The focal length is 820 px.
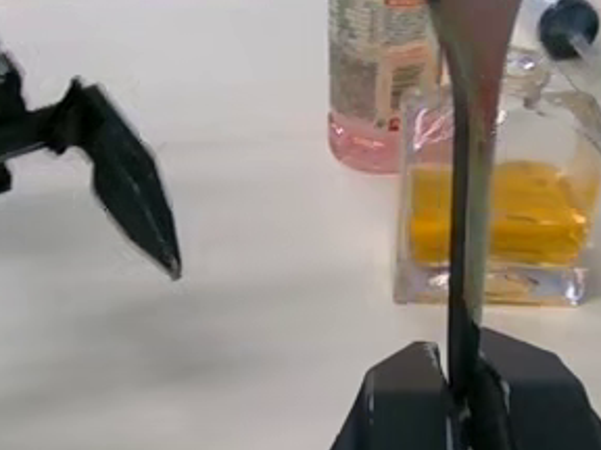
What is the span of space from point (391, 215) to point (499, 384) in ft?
1.179

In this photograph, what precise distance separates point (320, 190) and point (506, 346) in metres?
0.370

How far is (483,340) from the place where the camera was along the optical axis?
3.26 inches

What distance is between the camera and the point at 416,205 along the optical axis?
14.51 inches

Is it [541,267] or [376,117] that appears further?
[376,117]

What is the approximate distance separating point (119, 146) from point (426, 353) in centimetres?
21.2

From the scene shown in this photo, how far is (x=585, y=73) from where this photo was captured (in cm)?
54.7

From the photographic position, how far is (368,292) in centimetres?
38.8

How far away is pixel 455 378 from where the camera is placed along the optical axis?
82mm

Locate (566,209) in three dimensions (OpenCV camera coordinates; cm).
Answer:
(11.6, -0.7, 35.1)

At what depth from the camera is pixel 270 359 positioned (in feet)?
1.162

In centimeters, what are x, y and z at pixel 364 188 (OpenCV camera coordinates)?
(3.5, -1.9, 45.2)

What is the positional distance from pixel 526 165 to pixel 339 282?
10.4cm

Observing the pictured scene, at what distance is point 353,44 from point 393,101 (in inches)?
1.39

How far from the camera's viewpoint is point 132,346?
36.0 cm

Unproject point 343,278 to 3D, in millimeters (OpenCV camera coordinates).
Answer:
(21, 26, 396)

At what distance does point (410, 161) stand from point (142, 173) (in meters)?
0.138

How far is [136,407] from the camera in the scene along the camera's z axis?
0.335 meters

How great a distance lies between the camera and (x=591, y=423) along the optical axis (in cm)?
6.9
